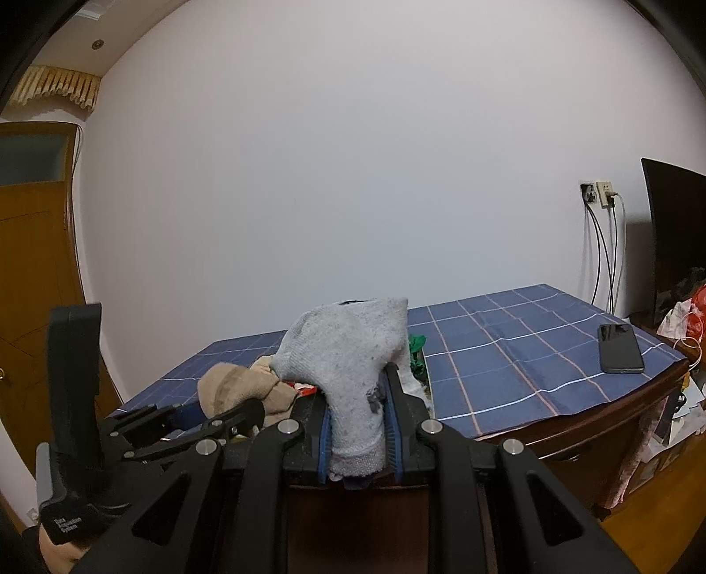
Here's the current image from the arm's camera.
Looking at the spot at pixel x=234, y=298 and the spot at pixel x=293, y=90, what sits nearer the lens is the spot at pixel x=293, y=90.
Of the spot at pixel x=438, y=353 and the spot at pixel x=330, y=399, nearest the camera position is the spot at pixel x=330, y=399.
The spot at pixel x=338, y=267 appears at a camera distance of 784 millimeters.
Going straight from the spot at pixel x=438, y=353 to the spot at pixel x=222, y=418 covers 394 millimeters.
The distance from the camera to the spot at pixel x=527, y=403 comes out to 259 millimeters.
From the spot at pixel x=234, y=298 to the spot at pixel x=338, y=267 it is 388 millimeters.
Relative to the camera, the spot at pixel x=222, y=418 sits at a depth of 145 millimeters.
